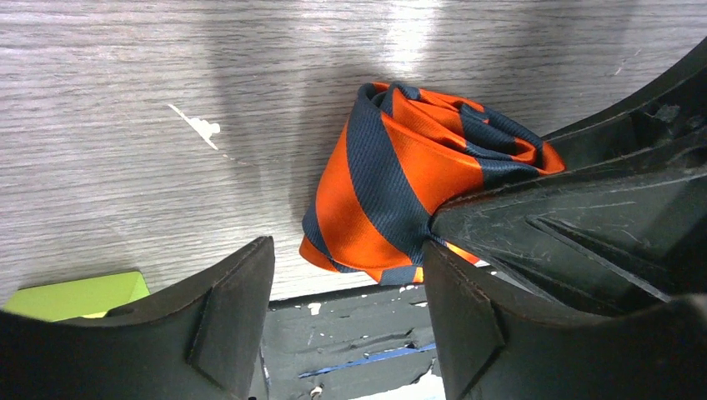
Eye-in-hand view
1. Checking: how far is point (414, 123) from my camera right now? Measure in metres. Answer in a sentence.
Measured from the camera, point (414, 123) is 0.121 metres away.
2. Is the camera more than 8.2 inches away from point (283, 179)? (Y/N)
N
